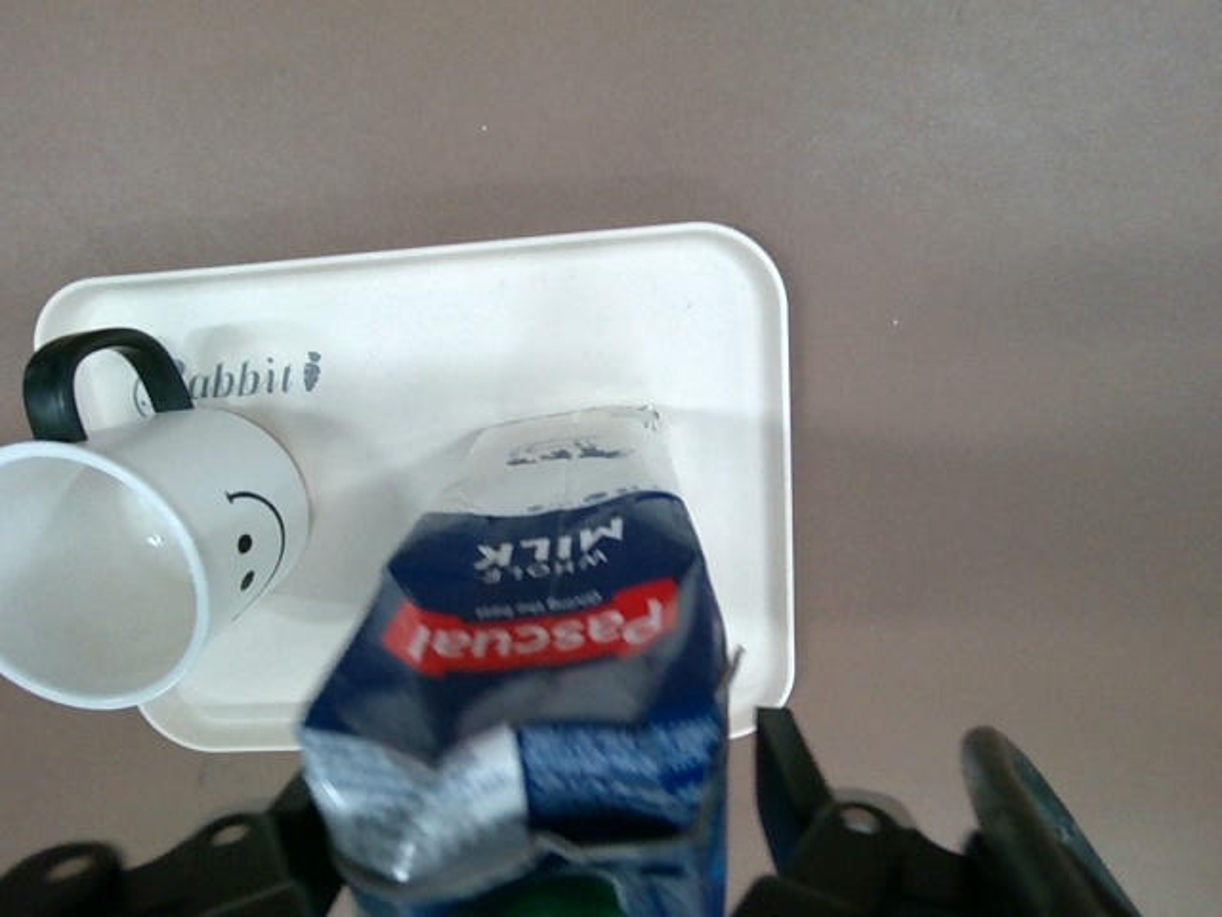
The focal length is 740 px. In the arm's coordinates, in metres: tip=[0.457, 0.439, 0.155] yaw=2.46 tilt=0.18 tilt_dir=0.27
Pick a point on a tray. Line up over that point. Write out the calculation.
Tray: pixel (375, 362)
Spot straight below the gripper: (623, 509)
Gap right in the image ~ -0.099 m
Gap up in the image ~ 0.064 m
Image right, in the arm's axes = (cos(yaw), sin(yaw)) = (cos(2.46), sin(2.46)) = (-0.777, 0.630)
Image up, in the arm's axes = (-sin(yaw), cos(yaw)) = (-0.630, -0.777)
Move = gap right * image right + gap up * image up = -0.099 * (-0.777, 0.630) + 0.064 * (-0.630, -0.777) = (0.037, -0.112) m
Target = tip + move = (0.457, 0.439) + (0.037, -0.112) = (0.494, 0.327) m
Distance to move = sqrt(0.037**2 + (-0.112)**2) = 0.118 m
Already lined up (within 0.02 m)? 0.118 >= 0.02, so no
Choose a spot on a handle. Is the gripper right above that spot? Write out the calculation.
Handle: pixel (48, 386)
Spot straight below the gripper: (623, 509)
Gap right in the image ~ -0.183 m
Gap up in the image ~ 0.065 m
Image right, in the arm's axes = (cos(yaw), sin(yaw)) = (cos(2.46), sin(2.46)) = (-0.777, 0.630)
Image up, in the arm's axes = (-sin(yaw), cos(yaw)) = (-0.630, -0.777)
Move = gap right * image right + gap up * image up = -0.183 * (-0.777, 0.630) + 0.065 * (-0.630, -0.777) = (0.101, -0.166) m
Target = tip + move = (0.457, 0.439) + (0.101, -0.166) = (0.558, 0.273) m
Distance to move = sqrt(0.101**2 + (-0.166)**2) = 0.194 m
Lined up (within 0.02 m)? 0.194 >= 0.02, so no
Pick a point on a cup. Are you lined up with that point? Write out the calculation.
Cup: pixel (146, 530)
Spot straight below the gripper: (623, 509)
Gap right in the image ~ -0.183 m
Gap up in the image ~ 0.003 m
Image right, in the arm's axes = (cos(yaw), sin(yaw)) = (cos(2.46), sin(2.46)) = (-0.777, 0.630)
Image up, in the arm's axes = (-sin(yaw), cos(yaw)) = (-0.630, -0.777)
Move = gap right * image right + gap up * image up = -0.183 * (-0.777, 0.630) + 0.003 * (-0.630, -0.777) = (0.140, -0.118) m
Target = tip + move = (0.457, 0.439) + (0.140, -0.118) = (0.597, 0.321) m
Distance to move = sqrt(0.140**2 + (-0.118)**2) = 0.183 m
Lined up (within 0.02 m)? 0.183 >= 0.02, so no
